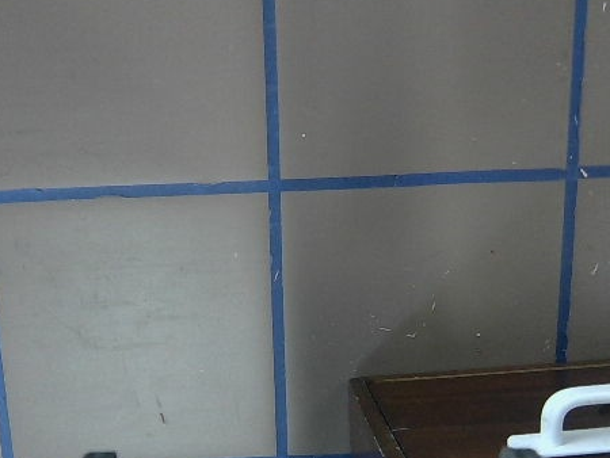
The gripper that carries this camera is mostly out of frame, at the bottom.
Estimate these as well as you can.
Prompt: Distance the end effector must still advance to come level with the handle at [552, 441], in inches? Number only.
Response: 8.2

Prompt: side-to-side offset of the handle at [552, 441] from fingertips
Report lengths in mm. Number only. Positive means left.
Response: -156

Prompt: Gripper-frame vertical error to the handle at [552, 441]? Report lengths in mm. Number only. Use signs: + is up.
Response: -87

